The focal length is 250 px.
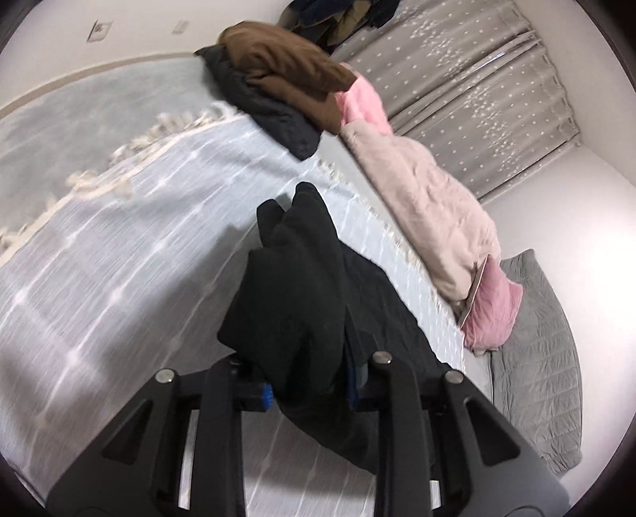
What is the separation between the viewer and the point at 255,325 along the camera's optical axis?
0.289 ft

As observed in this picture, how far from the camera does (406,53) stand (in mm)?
1284

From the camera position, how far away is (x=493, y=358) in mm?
1134

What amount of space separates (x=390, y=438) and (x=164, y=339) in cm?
18.5

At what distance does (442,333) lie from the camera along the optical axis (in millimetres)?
688

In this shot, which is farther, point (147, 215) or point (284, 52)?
point (284, 52)

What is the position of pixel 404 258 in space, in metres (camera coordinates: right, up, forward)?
(0.276, -0.010, 0.675)

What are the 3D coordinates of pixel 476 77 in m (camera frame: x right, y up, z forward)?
(1.340, 1.421, 1.227)

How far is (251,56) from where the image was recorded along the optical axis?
31.1 centimetres

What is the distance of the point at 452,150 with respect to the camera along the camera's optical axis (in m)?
1.71

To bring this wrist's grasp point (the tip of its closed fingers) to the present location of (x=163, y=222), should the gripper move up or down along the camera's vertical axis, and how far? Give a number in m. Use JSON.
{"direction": "up", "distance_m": 0.066}

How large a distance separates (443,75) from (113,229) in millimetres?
2173

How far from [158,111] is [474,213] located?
108.8 centimetres

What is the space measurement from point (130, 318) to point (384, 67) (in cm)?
206.6

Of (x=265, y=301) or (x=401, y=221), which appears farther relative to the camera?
(x=401, y=221)

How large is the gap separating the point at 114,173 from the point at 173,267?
116 mm

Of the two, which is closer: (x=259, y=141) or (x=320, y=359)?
(x=320, y=359)

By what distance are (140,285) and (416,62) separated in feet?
6.95

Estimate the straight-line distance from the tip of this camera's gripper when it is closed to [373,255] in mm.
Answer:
410

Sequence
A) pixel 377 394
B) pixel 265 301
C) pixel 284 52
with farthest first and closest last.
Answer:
pixel 284 52 > pixel 265 301 > pixel 377 394

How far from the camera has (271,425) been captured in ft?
0.62

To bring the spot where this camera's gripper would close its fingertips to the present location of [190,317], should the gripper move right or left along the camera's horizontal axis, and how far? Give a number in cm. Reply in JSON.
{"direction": "left", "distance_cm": 10.4}

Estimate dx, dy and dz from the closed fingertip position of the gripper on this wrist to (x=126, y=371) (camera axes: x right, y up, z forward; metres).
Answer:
(-0.137, -0.053, 0.001)

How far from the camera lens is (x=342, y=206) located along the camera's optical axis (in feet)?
1.65

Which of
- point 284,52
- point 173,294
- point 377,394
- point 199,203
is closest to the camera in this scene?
point 377,394

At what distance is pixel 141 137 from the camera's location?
21.1 cm

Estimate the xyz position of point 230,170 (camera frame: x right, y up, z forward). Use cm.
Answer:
(-10.4, 11.1, 30.0)
